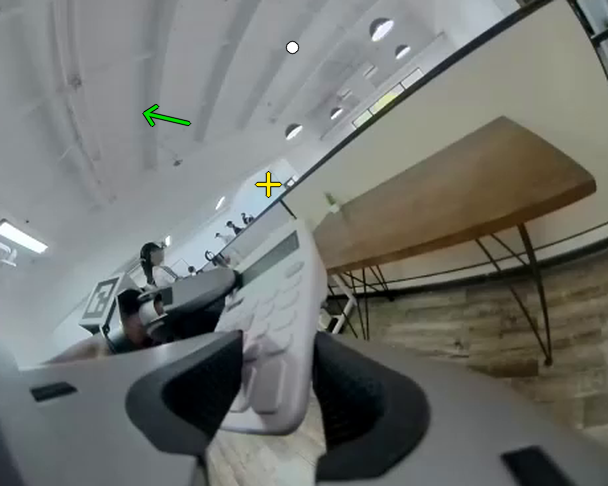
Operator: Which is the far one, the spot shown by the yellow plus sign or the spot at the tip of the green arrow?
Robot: the spot shown by the yellow plus sign
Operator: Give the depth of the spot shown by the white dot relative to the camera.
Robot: ~3.13 m
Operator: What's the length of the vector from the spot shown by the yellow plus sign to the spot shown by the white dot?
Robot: ~3.70 m
